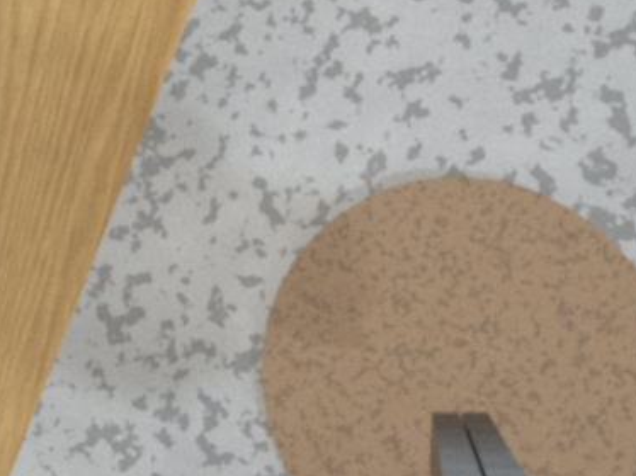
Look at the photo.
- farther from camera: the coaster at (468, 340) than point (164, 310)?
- Nope
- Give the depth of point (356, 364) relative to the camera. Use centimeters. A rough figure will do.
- It's about 13 centimeters away.
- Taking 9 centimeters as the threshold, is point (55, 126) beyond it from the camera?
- Yep
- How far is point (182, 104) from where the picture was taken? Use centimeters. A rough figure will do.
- Its depth is about 15 centimeters.
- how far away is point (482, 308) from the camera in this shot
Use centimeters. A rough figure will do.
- 13 centimeters.
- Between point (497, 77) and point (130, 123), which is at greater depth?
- Point (130, 123) is farther.
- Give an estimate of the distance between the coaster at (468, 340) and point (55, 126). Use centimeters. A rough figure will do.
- approx 14 centimeters
